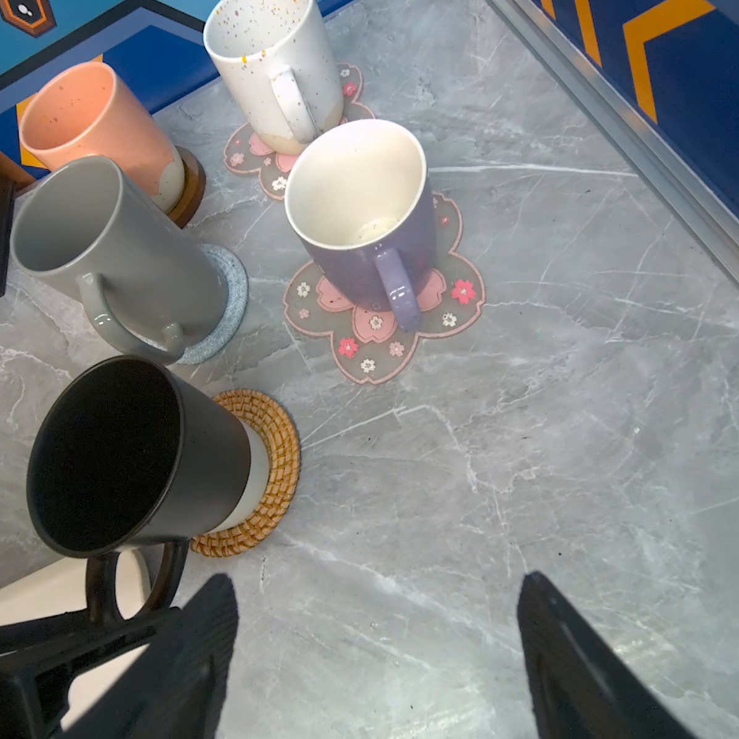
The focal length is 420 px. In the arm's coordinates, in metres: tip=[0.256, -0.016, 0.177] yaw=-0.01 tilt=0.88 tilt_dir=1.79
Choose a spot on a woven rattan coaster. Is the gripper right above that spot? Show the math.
Woven rattan coaster: pixel (248, 404)
Where the gripper would land: (446, 559)
Gap right in the image ≈ -0.137 m
Gap up in the image ≈ 0.098 m
Image right, in the arm's axes = (cos(yaw), sin(yaw)) = (cos(-0.01), sin(-0.01)) = (1.000, -0.010)
Image up, in the arm's axes = (-sin(yaw), cos(yaw)) = (0.010, 1.000)
Move = gap right · image right + gap up · image up = -0.137 · (1.000, -0.010) + 0.098 · (0.010, 1.000) = (-0.136, 0.099) m
Goal = tip + move = (0.256, -0.016) + (-0.136, 0.099) = (0.120, 0.083) m
Distance to move = √((-0.136)² + 0.099²) = 0.168 m
Lined up (within 0.02 m)? 0.168 ≥ 0.02, so no
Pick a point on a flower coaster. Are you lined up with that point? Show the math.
Flower coaster: pixel (375, 347)
Where the gripper would land: (446, 559)
Gap right in the image ≈ -0.041 m
Gap up in the image ≈ 0.132 m
Image right, in the arm's axes = (cos(yaw), sin(yaw)) = (cos(-0.01), sin(-0.01)) = (1.000, -0.010)
Image up, in the arm's axes = (-sin(yaw), cos(yaw)) = (0.010, 1.000)
Move = gap right · image right + gap up · image up = -0.041 · (1.000, -0.010) + 0.132 · (0.010, 1.000) = (-0.040, 0.132) m
Goal = tip + move = (0.256, -0.016) + (-0.040, 0.132) = (0.216, 0.116) m
Distance to move = √((-0.040)² + 0.132²) = 0.138 m
Lined up (within 0.02 m)? 0.138 ≥ 0.02, so no
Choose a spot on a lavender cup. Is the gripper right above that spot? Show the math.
Lavender cup: pixel (359, 204)
Where the gripper would land: (446, 559)
Gap right in the image ≈ -0.043 m
Gap up in the image ≈ 0.225 m
Image right, in the arm's axes = (cos(yaw), sin(yaw)) = (cos(-0.01), sin(-0.01)) = (1.000, -0.010)
Image up, in the arm's axes = (-sin(yaw), cos(yaw)) = (0.010, 1.000)
Move = gap right · image right + gap up · image up = -0.043 · (1.000, -0.010) + 0.225 · (0.010, 1.000) = (-0.041, 0.225) m
Goal = tip + move = (0.256, -0.016) + (-0.041, 0.225) = (0.215, 0.209) m
Distance to move = √((-0.041)² + 0.225²) = 0.229 m
Lined up (within 0.02 m)? 0.229 ≥ 0.02, so no
